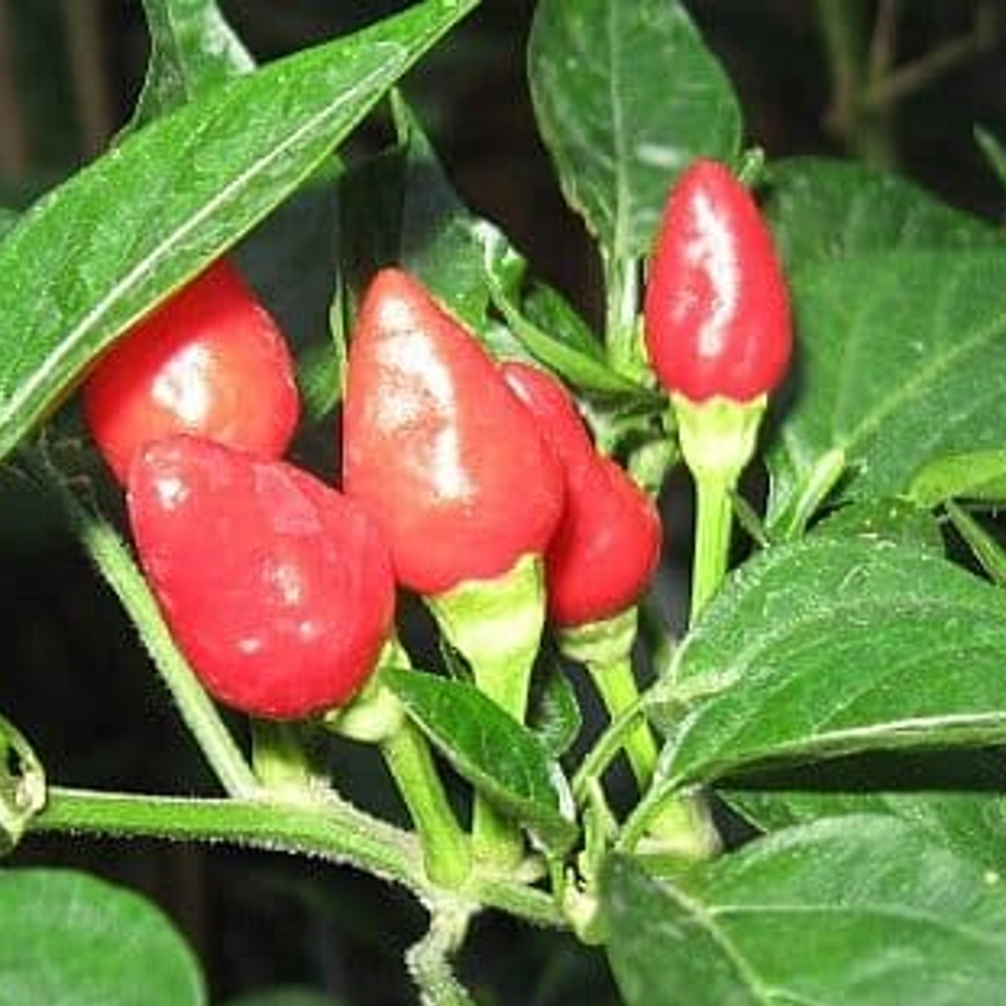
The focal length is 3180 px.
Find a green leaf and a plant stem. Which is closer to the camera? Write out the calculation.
Green leaf: at (913, 671), depth: about 18.5 cm
Plant stem: at (279, 836), depth: about 21.1 cm
Depths: 18.5 < 21.1
Closer: green leaf
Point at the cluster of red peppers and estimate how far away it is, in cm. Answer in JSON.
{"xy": [412, 467], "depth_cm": 19.7}
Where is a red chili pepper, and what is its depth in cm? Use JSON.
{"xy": [441, 444], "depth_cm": 19.6}
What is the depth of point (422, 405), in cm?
19.4
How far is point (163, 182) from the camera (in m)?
0.19
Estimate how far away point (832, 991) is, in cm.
18.0
